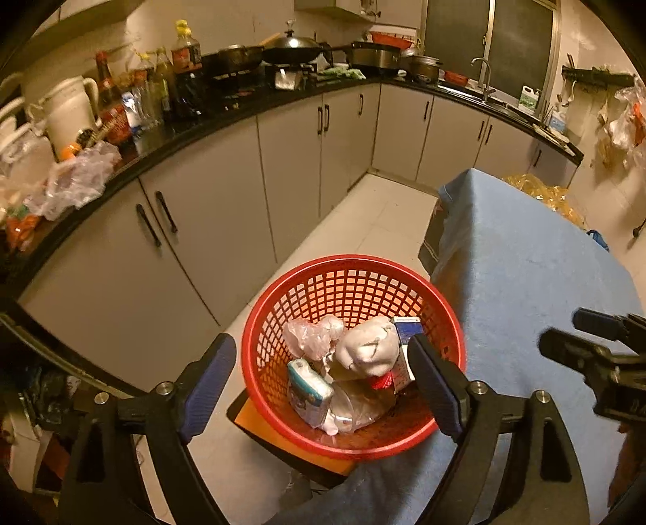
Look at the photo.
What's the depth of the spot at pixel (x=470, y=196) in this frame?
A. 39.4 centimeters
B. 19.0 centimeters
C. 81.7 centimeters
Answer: A
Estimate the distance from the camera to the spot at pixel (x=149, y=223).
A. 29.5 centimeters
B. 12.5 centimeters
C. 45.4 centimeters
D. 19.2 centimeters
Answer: C
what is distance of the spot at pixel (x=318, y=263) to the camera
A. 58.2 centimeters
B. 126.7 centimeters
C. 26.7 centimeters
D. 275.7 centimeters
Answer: C
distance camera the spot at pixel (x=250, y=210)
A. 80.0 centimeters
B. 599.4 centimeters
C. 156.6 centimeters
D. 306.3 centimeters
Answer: A
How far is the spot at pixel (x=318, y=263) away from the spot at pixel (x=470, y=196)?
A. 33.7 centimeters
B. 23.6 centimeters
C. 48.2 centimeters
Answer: A
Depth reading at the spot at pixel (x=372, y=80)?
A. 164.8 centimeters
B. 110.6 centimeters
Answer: B
